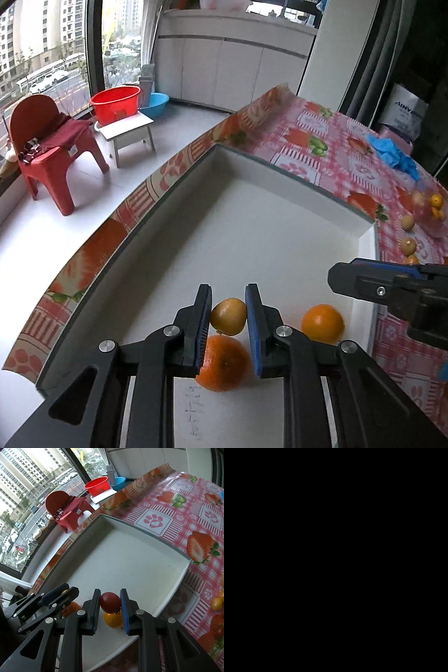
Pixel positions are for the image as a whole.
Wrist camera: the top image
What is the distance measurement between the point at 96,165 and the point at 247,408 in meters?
1.302

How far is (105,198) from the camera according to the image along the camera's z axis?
3.029 ft

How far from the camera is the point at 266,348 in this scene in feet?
0.236

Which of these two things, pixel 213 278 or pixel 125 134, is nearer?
pixel 213 278

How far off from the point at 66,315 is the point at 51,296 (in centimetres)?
2.1

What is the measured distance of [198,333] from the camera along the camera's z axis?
0.262ft

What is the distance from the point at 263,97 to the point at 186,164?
285mm

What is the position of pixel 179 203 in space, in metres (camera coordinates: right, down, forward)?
(-0.043, -0.020, 0.204)

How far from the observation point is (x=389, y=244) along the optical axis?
0.762ft

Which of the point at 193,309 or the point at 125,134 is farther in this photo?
the point at 125,134

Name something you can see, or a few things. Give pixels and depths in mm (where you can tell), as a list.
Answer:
- orange (222, 365): 103 mm
- red chair (51, 151)
- small yellow-brown fruit (228, 316): 105 mm
- white tray (261, 220): 216 mm

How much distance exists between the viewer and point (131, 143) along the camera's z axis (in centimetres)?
106.4

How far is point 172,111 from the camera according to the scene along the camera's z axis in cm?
150.7

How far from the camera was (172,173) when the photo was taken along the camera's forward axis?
20.8 centimetres

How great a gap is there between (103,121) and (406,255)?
1503 millimetres

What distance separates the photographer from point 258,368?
6.6 cm

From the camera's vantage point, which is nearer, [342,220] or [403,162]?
[342,220]

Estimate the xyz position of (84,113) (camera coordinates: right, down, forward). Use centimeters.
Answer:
(-97.0, -78.2, 109.7)
